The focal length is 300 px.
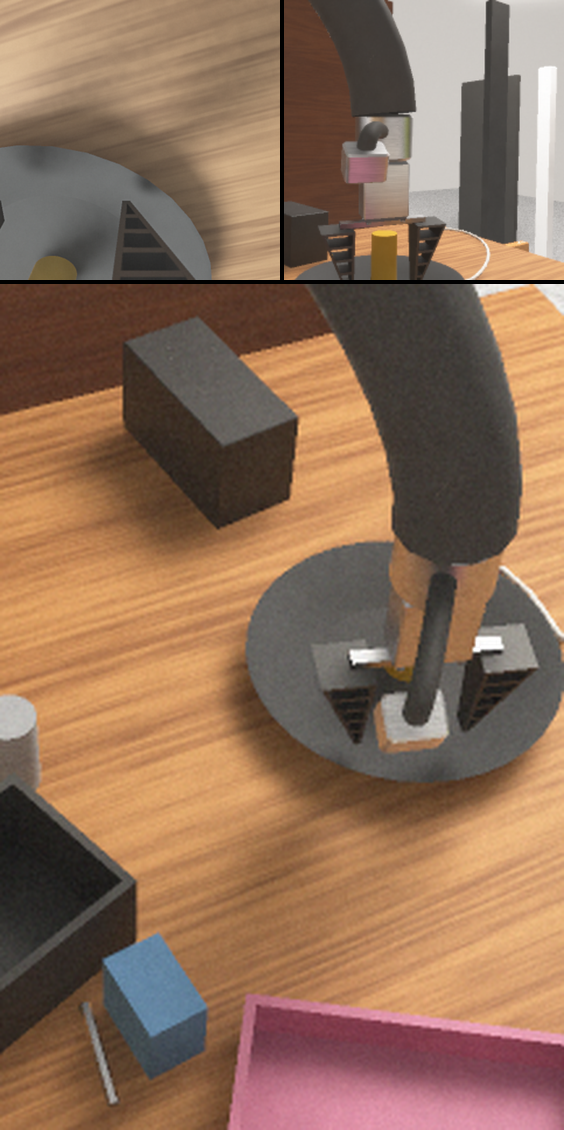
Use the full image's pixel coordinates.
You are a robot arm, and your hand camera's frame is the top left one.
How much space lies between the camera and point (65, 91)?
0.166 metres

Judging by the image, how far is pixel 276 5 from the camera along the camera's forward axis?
0.480 ft

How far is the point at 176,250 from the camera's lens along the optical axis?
190 mm

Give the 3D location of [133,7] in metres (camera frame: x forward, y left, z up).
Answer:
(0.148, 0.003, 0.065)

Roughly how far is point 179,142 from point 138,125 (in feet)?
0.085

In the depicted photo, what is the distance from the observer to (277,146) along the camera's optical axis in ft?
0.578

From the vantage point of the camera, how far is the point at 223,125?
0.563 ft

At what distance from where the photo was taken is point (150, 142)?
17.7cm

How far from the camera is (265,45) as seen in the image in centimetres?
15.4

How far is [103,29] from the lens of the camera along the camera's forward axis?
6.02 inches

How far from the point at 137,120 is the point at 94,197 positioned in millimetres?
56

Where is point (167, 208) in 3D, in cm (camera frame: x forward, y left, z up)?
(17.0, -1.6, -3.9)

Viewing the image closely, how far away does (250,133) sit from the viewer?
0.173 metres

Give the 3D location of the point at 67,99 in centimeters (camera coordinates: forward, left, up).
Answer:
(16.8, 4.1, 2.3)

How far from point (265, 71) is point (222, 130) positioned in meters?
0.039
